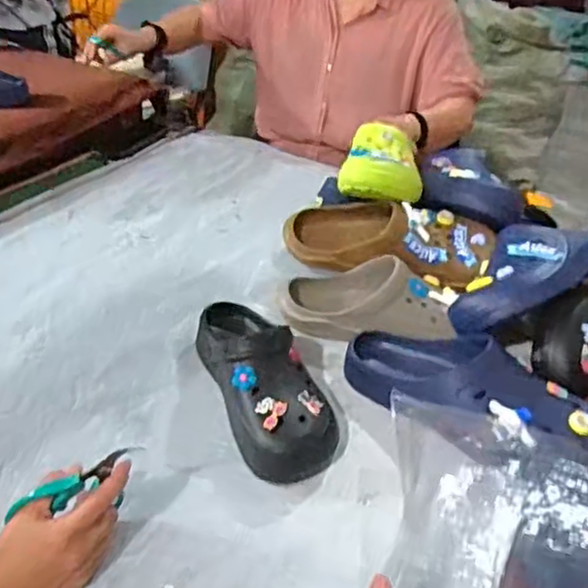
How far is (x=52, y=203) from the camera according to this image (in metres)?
1.145

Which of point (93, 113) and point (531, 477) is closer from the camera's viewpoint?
point (531, 477)

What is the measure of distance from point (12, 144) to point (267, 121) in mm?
633

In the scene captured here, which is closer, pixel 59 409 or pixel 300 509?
pixel 300 509

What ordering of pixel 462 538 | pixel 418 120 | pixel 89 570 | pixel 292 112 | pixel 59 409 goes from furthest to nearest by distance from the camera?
pixel 292 112
pixel 418 120
pixel 59 409
pixel 462 538
pixel 89 570

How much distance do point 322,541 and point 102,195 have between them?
780 mm

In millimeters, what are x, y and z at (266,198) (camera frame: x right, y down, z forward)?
(-50, -172, 1174)

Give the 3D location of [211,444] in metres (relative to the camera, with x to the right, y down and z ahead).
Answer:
(-0.089, 0.162, 0.705)

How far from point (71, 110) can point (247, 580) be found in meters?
1.009

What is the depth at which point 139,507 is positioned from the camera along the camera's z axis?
2.049 feet

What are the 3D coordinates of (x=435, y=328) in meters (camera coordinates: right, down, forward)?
(0.180, 0.044, 0.851)

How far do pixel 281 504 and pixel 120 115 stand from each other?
38.98 inches

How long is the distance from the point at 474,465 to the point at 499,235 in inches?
12.77

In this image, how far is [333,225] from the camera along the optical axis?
3.039 feet

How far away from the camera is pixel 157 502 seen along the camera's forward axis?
24.89 inches

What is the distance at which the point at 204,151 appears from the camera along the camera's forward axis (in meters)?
1.337

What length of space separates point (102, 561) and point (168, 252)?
0.541 metres

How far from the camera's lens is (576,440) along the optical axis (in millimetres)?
704

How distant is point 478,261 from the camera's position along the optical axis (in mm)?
886

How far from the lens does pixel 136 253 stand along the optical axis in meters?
1.020

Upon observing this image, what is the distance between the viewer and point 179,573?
1.893 ft

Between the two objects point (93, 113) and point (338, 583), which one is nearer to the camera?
point (338, 583)

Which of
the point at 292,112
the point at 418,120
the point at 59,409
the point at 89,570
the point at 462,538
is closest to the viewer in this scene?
the point at 89,570
